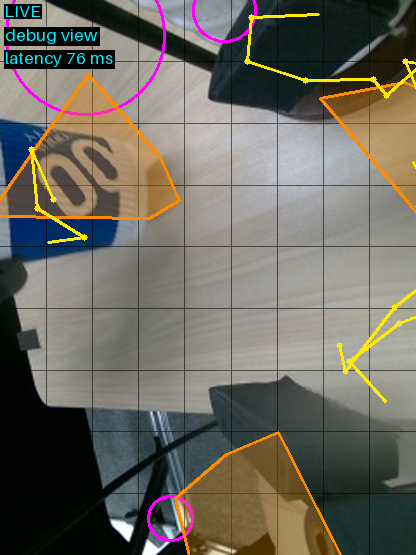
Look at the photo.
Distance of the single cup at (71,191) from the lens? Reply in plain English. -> Roughly 18.8 centimetres.
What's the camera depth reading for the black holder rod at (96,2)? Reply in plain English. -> The camera is 10.2 centimetres from the black holder rod at (96,2).
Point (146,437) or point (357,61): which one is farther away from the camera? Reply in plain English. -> Point (146,437) is farther.
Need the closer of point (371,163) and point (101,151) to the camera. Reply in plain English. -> Point (371,163) is nearer the lens.
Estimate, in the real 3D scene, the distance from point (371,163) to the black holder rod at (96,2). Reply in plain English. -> Looks like 11.7 centimetres.
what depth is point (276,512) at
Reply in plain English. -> Its depth is about 29.8 centimetres.
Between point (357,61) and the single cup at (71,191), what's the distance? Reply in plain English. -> It comes to 13.9 centimetres.
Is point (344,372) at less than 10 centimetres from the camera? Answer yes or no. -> No
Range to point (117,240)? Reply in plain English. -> 21.6 centimetres, roughly.
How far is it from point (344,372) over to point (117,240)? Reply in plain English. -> Around 13.9 centimetres, point to point.
